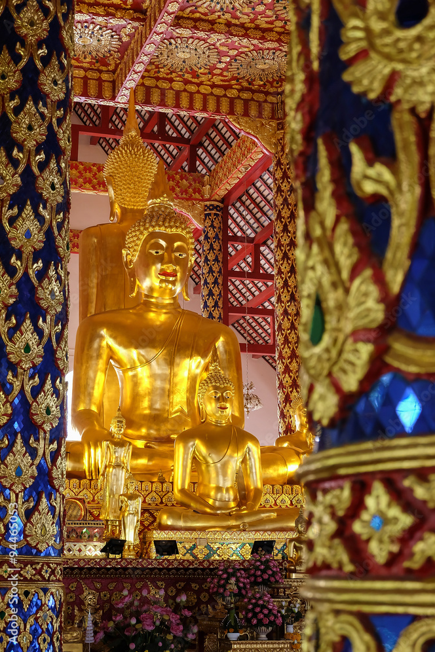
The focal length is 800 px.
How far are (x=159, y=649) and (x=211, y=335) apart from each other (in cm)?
282

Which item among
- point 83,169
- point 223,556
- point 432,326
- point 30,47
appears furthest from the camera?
point 83,169

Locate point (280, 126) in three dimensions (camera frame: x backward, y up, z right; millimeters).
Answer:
(-7629, 1898, 595)

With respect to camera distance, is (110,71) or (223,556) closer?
(223,556)

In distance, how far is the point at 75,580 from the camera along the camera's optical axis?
3.62 m

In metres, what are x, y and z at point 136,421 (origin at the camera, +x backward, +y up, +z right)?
(-5.50, -0.66, -0.56)

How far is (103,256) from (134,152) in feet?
2.94

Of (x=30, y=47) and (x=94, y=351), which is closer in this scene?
(x=30, y=47)

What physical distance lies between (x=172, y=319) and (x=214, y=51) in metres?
2.72

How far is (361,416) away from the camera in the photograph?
1.59ft

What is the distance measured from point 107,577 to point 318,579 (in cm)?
336

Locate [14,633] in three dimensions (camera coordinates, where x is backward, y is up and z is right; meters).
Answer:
(-2.33, -0.89, -0.59)

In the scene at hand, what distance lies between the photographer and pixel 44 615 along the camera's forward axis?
2398 millimetres

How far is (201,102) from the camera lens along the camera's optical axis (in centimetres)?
754

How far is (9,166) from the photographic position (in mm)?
2623

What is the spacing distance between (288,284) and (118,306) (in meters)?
1.59

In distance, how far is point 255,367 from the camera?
642 inches

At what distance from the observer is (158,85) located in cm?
750

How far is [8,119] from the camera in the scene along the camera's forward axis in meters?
2.66

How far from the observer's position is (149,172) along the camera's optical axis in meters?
6.63

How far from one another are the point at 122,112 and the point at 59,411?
32.0ft

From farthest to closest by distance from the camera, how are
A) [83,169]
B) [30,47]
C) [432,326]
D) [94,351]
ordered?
[83,169]
[94,351]
[30,47]
[432,326]

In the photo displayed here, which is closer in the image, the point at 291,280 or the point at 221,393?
the point at 221,393
